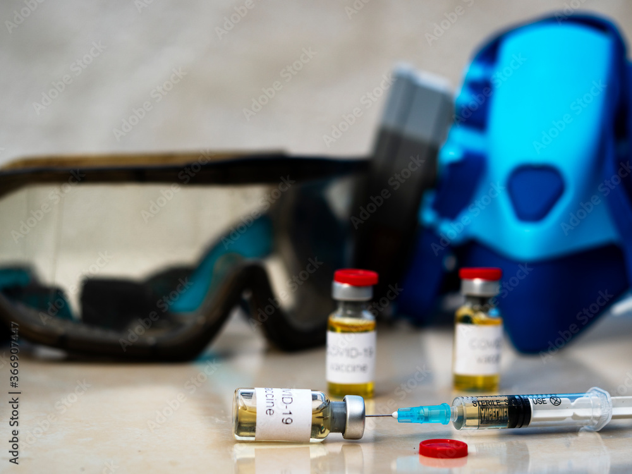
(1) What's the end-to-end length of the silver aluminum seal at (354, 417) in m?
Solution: 0.013m.
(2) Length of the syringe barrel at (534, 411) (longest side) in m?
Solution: 0.051m.
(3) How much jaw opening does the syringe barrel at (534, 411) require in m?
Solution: 0.010m.
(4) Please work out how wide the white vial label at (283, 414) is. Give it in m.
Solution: 0.017m.
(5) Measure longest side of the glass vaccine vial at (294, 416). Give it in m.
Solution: 0.040m.
